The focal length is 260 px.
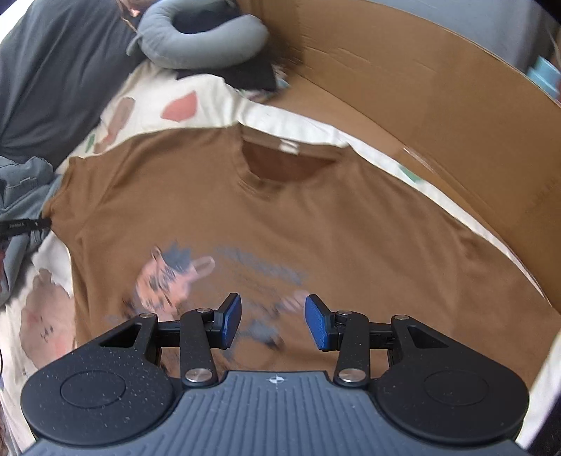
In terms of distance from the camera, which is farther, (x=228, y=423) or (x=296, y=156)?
(x=296, y=156)

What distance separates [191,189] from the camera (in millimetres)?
343

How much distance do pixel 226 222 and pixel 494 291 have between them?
1.114ft

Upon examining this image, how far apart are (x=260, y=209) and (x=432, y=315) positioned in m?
0.233

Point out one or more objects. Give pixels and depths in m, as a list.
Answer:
- brown T-shirt [315, 217]: 0.302 m
- grey neck pillow [203, 38]: 0.351 m

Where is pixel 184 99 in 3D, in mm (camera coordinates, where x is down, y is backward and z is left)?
(-244, -381, 166)

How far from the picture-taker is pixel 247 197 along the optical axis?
32.6cm

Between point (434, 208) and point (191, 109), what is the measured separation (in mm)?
397

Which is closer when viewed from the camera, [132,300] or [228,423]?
[228,423]

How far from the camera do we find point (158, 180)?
1.173 ft

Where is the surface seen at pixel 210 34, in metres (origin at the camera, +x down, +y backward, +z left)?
(-0.373, -0.352, 0.128)

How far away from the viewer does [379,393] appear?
0.049m

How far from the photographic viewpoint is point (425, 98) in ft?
0.956

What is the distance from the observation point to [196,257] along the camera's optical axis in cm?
30.0

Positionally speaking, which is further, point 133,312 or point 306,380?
point 133,312

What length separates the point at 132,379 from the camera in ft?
0.163

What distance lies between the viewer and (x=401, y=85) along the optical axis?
31.3cm

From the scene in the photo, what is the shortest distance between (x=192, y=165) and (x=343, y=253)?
24.7 centimetres
